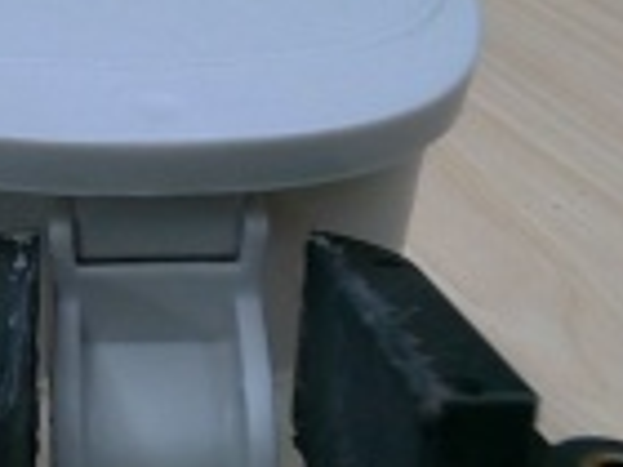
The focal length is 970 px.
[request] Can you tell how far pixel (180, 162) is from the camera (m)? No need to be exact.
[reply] 0.09 meters.
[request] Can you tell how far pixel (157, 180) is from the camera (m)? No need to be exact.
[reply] 0.09 meters.
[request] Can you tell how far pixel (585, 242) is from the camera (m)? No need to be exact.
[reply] 0.27 meters.
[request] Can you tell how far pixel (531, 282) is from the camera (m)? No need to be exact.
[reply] 0.25 meters.
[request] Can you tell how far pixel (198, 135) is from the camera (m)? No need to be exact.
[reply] 0.09 meters.
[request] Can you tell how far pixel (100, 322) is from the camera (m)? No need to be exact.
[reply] 0.10 meters.
